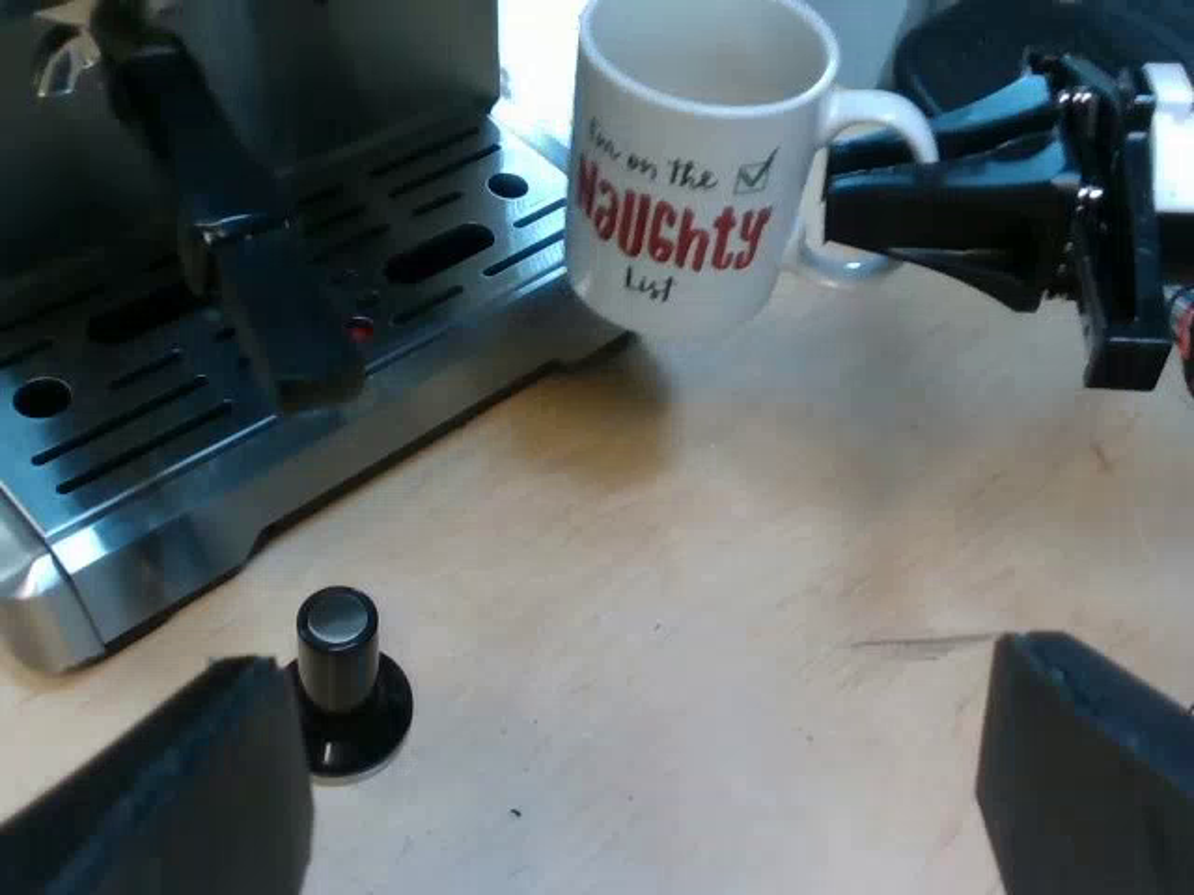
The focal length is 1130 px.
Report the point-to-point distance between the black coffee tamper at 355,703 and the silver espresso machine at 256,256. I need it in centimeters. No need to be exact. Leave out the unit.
17
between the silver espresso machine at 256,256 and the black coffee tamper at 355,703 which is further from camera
black coffee tamper
